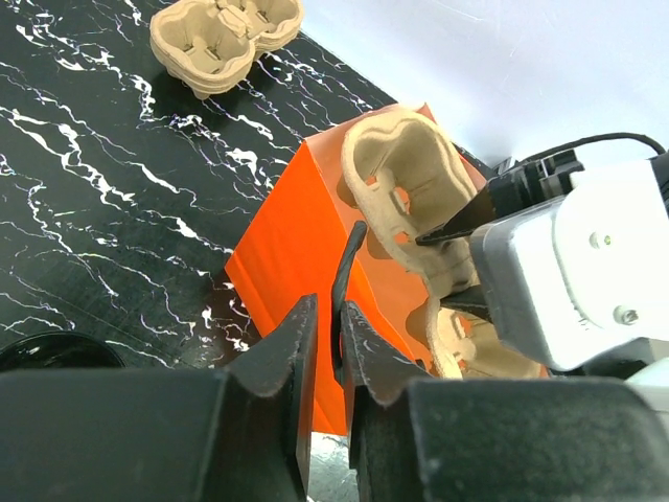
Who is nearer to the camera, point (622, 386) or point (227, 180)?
Point (622, 386), it seems.
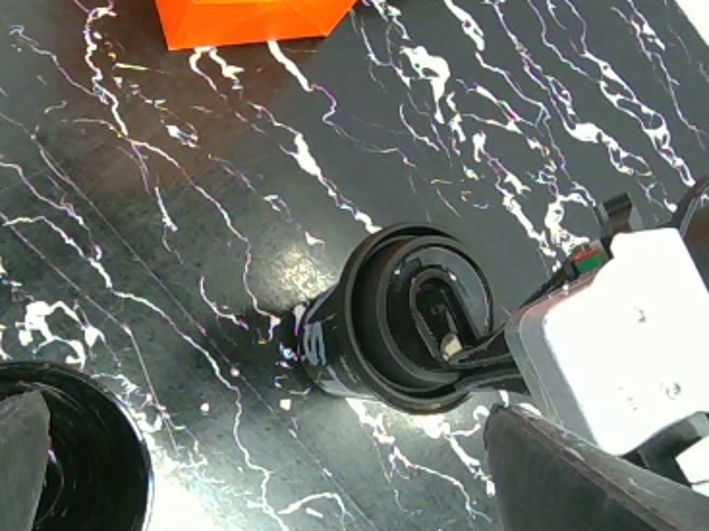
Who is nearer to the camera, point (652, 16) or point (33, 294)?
Point (33, 294), it seems.
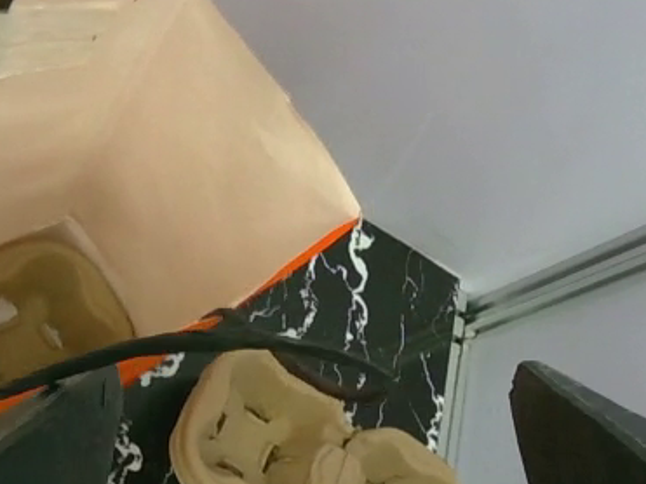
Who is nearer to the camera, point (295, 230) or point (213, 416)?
Point (295, 230), it seems.
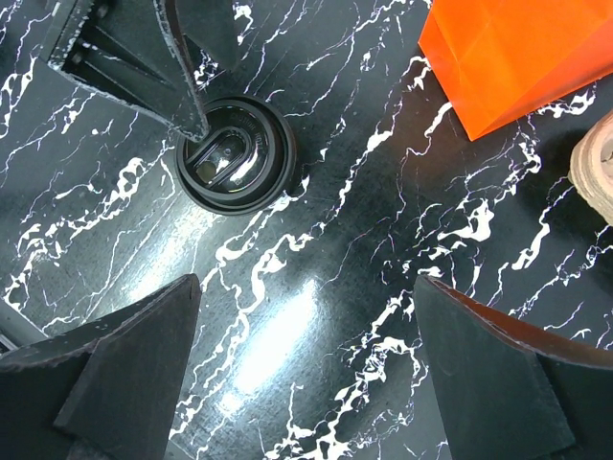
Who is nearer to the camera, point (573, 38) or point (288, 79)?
Point (573, 38), it seems.
